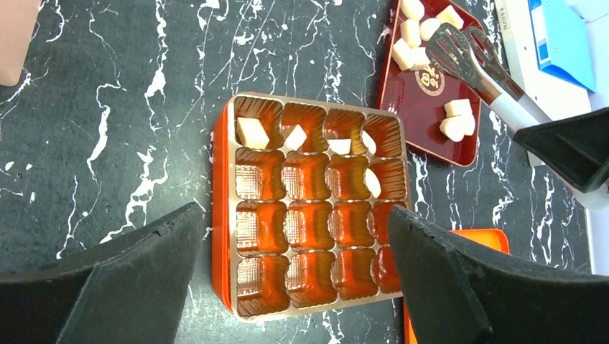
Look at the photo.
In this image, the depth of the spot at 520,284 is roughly 6.1 cm.
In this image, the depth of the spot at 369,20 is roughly 40.2 cm.
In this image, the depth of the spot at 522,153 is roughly 50.0 cm.
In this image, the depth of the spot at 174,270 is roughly 11.5 cm.
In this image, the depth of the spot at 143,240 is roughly 9.6 cm.
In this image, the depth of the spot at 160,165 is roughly 27.6 cm.
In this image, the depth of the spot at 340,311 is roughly 33.0 cm.
